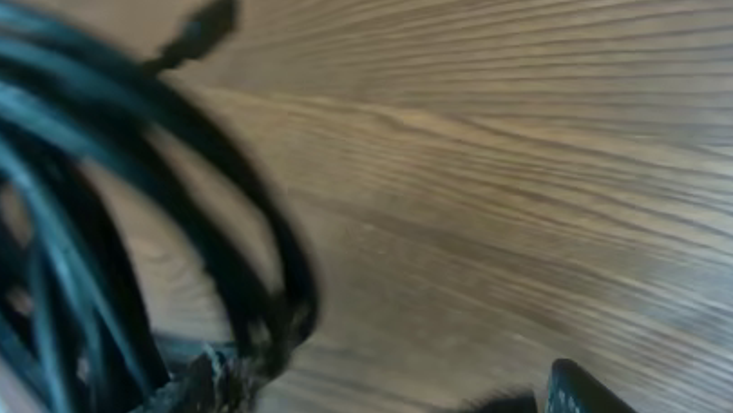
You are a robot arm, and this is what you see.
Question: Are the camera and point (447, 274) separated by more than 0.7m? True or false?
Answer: False

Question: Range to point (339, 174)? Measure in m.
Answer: Roughly 0.432m from the viewpoint.

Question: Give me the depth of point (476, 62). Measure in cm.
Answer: Roughly 36.6cm.

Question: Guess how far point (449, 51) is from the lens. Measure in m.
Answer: I'd estimate 0.383m.

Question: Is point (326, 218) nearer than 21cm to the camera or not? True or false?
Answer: False

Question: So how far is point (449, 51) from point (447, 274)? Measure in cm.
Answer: ~14.6cm

